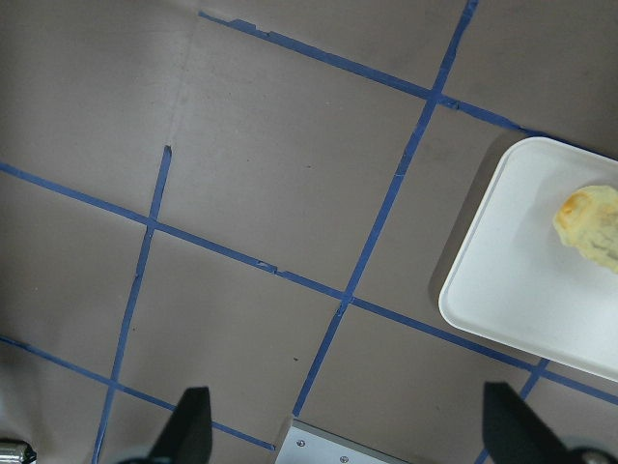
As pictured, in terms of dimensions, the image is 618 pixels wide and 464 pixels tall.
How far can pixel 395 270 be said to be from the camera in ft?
1.653

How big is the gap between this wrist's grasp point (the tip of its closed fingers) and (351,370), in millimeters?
409

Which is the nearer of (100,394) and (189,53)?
(189,53)

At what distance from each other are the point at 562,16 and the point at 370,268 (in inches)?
12.10

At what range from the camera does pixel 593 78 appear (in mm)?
421

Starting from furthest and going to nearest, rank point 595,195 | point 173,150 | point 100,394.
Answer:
1. point 100,394
2. point 173,150
3. point 595,195

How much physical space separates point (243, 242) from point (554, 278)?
1.135ft

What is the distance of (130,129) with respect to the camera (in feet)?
1.623

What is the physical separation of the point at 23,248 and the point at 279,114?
37.2cm

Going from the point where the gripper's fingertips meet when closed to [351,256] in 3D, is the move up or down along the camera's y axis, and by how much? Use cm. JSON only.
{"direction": "up", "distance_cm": 2.9}

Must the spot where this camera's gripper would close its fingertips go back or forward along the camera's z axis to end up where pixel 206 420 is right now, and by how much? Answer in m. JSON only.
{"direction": "back", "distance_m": 0.022}

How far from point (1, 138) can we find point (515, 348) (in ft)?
2.117

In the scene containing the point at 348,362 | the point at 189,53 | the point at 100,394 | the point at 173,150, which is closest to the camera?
the point at 189,53

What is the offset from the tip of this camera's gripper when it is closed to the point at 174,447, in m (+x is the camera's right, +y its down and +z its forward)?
(-0.045, -0.006, -0.050)

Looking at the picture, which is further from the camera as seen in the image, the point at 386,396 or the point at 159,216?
the point at 386,396

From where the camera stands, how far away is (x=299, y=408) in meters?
0.578

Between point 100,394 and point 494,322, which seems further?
point 100,394

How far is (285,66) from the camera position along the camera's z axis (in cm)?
45.3

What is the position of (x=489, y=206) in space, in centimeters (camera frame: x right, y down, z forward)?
(18.3, -2.4, 46.8)

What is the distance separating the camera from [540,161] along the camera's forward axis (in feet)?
1.470

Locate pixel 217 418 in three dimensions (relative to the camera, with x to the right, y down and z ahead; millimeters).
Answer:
(-131, 254, 600)

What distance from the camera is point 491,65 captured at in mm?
428

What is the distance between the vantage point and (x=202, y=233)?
521 millimetres

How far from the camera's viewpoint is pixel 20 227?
551 millimetres

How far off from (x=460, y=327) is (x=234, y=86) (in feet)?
1.188

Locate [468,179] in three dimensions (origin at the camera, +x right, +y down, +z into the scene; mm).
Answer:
(160, -52, 464)

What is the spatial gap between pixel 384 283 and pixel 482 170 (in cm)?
16.2
